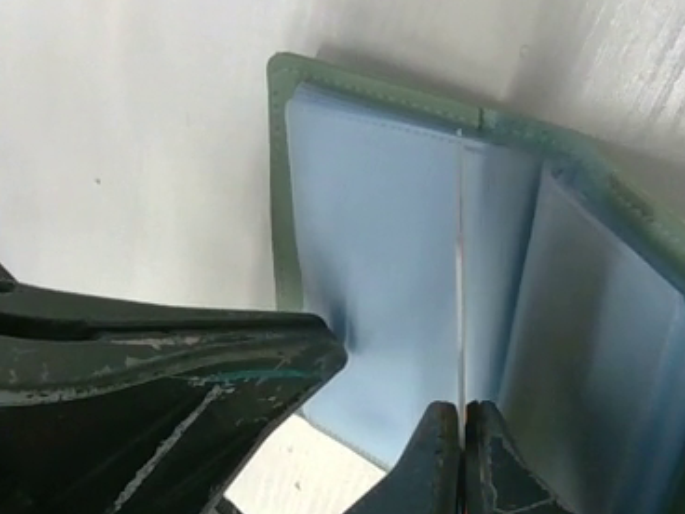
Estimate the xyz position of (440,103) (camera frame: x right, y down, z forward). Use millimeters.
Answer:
(21, -33, 174)

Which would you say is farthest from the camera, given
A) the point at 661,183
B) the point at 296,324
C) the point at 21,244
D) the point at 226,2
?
the point at 21,244

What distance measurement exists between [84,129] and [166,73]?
0.177 feet

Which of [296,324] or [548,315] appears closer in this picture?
[548,315]

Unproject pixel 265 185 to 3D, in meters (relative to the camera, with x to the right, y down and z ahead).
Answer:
(-0.020, -0.019, 0.230)

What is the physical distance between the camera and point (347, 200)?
19.1cm

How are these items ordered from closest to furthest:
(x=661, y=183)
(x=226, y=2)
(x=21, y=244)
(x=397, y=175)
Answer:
(x=661, y=183) < (x=397, y=175) < (x=226, y=2) < (x=21, y=244)

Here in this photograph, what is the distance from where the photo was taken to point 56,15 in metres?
0.28

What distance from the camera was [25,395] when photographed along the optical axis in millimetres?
149

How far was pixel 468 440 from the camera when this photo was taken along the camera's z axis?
0.12 m

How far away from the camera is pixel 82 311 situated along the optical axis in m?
0.18

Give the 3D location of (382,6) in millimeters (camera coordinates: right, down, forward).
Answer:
(10, -56, 186)

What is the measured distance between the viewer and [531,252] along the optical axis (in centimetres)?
16.3

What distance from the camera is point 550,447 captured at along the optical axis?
0.546ft

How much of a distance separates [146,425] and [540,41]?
0.12 m

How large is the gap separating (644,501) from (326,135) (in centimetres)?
10.5

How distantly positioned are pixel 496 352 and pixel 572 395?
0.072ft

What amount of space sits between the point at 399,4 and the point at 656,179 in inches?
2.80

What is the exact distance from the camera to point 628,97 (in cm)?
14.8

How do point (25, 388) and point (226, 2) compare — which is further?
point (226, 2)

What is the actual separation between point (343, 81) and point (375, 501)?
0.389ft

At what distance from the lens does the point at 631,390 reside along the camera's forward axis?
14.5 cm

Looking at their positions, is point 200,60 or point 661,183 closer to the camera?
point 661,183
